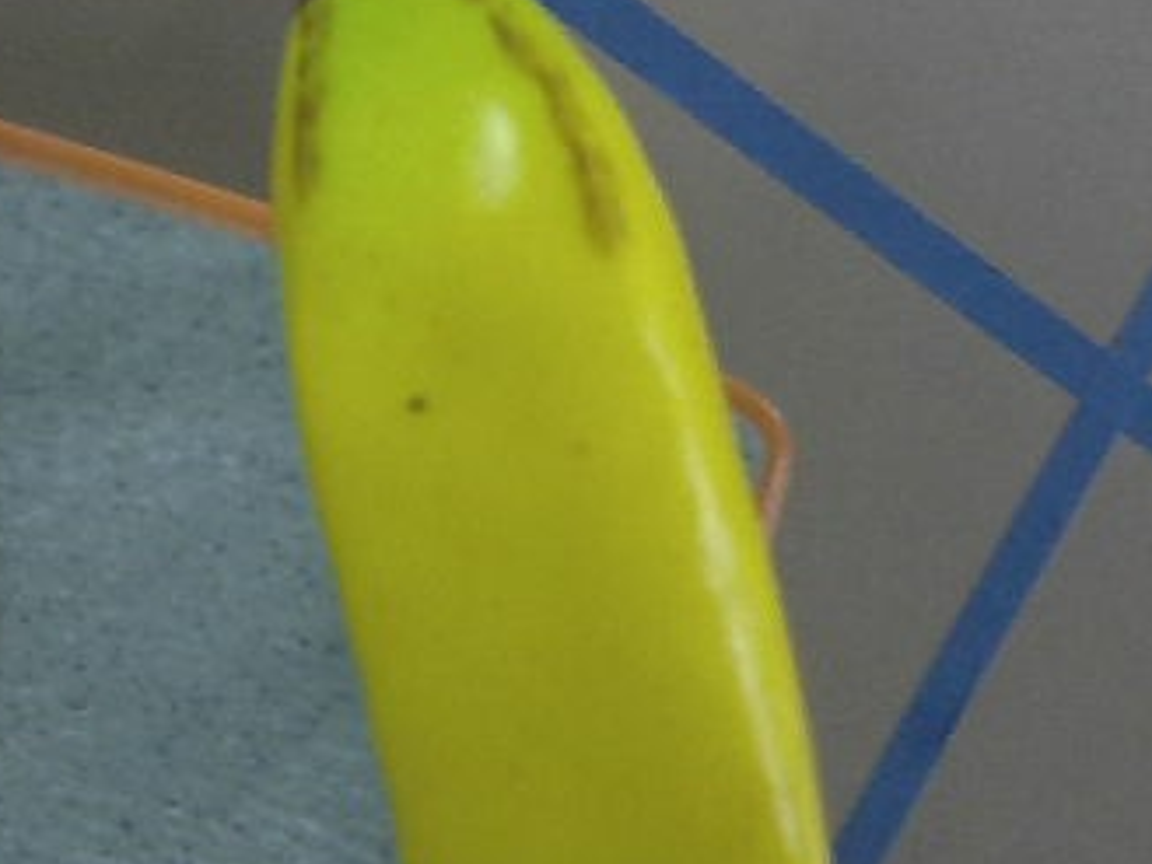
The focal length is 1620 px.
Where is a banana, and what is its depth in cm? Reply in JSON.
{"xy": [551, 561], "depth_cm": 15.1}
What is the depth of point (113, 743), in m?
0.195
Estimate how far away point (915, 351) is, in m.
0.271
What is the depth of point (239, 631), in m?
0.195
